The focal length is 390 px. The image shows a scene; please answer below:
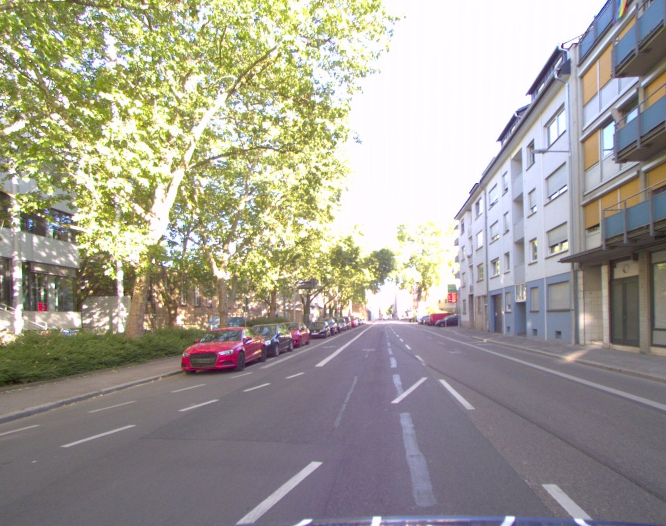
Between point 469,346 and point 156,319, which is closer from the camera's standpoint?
point 469,346

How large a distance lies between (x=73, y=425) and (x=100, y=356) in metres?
6.62

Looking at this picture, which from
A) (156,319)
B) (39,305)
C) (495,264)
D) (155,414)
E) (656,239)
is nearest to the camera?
(155,414)

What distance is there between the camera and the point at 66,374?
1136 centimetres

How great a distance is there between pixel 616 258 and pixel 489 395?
9.90 meters

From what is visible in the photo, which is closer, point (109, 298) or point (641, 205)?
point (641, 205)

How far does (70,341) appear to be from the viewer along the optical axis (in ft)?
43.7

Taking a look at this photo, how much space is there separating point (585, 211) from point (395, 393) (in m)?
13.3

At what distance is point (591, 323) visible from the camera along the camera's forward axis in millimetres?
15415

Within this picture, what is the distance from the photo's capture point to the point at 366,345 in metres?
22.1

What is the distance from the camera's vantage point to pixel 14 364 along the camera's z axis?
1088cm

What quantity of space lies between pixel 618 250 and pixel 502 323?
17.1m

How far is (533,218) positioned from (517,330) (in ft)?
24.5

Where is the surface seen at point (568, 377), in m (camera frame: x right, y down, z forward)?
(6.38, 3.04, 9.59)

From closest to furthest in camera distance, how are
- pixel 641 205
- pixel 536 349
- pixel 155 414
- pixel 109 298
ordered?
pixel 155 414 → pixel 641 205 → pixel 536 349 → pixel 109 298

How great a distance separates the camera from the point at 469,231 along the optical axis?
1552 inches

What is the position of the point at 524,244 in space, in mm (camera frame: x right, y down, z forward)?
(12764, -1154, 25066)

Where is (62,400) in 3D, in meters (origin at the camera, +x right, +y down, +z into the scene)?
(-5.91, 3.12, 9.13)

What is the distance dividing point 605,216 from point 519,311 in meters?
13.9

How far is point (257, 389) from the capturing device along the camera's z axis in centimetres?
968

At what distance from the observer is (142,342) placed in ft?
51.1

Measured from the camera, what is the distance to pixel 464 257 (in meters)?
42.1
